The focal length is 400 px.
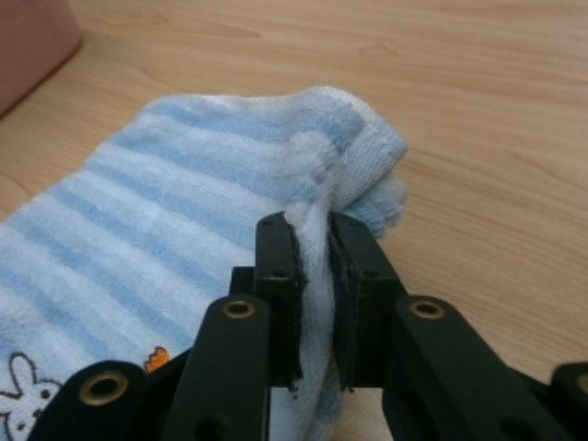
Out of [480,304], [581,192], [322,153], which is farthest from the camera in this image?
[581,192]

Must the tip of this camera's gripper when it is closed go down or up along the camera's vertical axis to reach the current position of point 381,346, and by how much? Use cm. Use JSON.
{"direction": "down", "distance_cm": 1.8}

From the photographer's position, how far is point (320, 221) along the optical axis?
0.339ft

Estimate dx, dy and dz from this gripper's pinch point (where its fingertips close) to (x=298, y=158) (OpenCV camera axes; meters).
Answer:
(-0.002, -0.025, 0.009)

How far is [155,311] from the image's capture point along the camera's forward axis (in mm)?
122

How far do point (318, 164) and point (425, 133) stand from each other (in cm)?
9.2

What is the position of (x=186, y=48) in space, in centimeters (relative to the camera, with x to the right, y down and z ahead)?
(-6.7, -10.7, 24.4)

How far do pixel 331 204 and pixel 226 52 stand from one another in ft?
0.527

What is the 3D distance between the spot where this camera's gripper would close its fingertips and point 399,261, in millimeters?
53

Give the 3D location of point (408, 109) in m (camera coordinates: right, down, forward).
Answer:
(0.055, -0.054, 0.195)

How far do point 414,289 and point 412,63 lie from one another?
13.0 centimetres

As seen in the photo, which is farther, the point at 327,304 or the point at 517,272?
the point at 517,272

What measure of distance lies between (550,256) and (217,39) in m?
0.212

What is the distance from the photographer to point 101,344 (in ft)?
0.384

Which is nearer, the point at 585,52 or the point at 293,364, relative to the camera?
the point at 293,364

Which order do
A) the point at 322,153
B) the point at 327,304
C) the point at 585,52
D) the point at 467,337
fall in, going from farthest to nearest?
1. the point at 585,52
2. the point at 322,153
3. the point at 327,304
4. the point at 467,337

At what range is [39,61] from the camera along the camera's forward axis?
0.760ft

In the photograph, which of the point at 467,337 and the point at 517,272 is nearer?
the point at 467,337

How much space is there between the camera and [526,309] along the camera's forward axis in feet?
0.449

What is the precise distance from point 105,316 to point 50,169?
111 mm

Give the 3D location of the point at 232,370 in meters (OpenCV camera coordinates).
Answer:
(-0.009, 0.021, 0.055)

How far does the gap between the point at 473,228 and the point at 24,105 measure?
251 mm

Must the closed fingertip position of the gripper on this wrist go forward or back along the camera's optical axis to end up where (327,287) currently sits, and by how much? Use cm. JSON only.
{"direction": "back", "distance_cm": 2.1}

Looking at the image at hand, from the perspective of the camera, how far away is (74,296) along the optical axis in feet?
0.432

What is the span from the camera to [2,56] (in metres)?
0.211

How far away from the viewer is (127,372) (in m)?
0.056

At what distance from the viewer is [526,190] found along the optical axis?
16.3 centimetres
